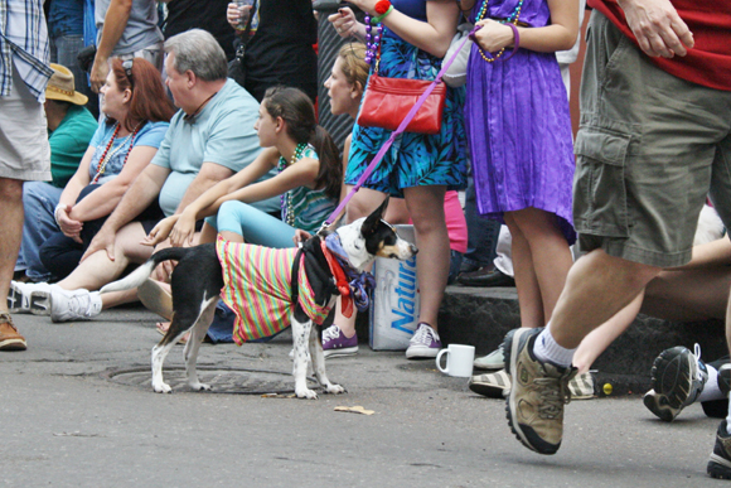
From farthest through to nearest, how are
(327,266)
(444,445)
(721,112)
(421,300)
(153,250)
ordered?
(153,250)
(421,300)
(327,266)
(444,445)
(721,112)

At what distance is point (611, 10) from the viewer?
233 inches

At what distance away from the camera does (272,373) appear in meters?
10.2

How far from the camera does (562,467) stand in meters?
6.29

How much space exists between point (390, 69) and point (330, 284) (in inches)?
67.2

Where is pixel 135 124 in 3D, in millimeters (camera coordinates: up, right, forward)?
(787, -1511, 15013)

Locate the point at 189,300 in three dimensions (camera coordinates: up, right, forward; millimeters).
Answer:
(-231, -718, 9326)

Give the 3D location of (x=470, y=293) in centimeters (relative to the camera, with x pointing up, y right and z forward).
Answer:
(-24, 52, 1134)

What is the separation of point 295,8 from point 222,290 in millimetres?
5284

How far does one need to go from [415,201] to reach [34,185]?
17.6ft

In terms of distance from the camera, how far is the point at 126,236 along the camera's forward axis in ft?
45.1

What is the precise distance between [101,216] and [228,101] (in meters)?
1.45

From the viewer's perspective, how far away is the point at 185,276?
939 centimetres

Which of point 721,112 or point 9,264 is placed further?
point 9,264

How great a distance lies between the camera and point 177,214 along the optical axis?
1207 centimetres

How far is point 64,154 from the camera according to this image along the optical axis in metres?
16.3

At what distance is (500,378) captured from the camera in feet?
29.5

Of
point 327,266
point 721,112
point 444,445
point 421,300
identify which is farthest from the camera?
point 421,300

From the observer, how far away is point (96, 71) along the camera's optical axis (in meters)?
15.9

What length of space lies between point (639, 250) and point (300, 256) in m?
3.71

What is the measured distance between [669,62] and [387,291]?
580cm

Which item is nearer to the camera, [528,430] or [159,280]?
[528,430]
